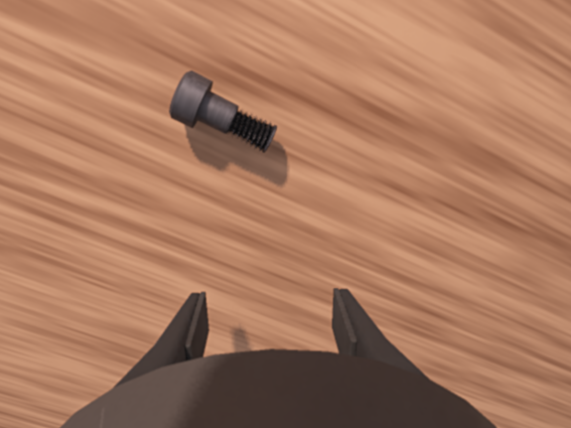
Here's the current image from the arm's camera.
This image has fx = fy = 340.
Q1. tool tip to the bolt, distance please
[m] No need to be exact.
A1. approx. 0.07 meters

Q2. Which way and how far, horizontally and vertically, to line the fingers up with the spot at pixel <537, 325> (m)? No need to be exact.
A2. 0.12 meters to the right and 0.03 meters down

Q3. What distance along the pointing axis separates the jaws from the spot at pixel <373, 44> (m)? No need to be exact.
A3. approx. 0.02 meters

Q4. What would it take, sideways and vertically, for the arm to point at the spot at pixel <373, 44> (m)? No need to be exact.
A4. 0.03 meters to the right and 0.08 meters up

